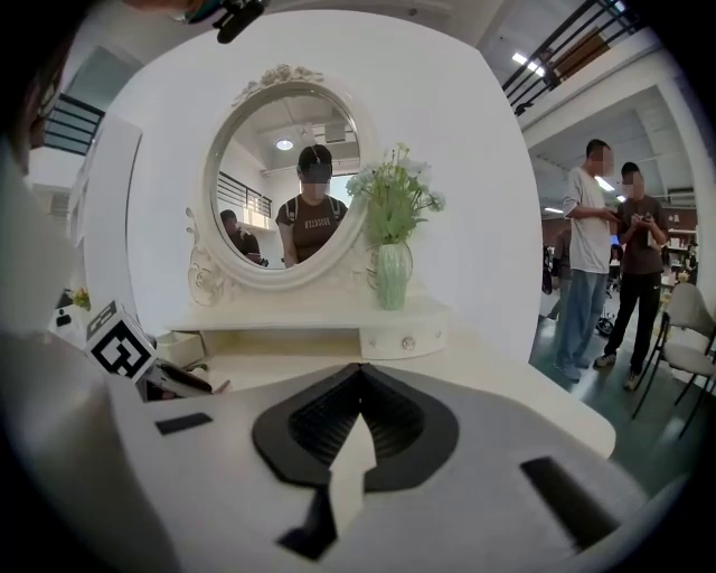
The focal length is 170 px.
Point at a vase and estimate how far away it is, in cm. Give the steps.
Position in the image: (392, 269)
Opposite edges: (377, 276), (407, 276)
Apparent span = 407 - 377 = 30 px
True span: about 5.6 cm
Depth = focal length * true span / apparent span = 170 * 5.6 / 30 = 31.7 cm
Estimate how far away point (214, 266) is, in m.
0.390
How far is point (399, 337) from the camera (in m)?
0.293
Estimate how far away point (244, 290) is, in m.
0.404
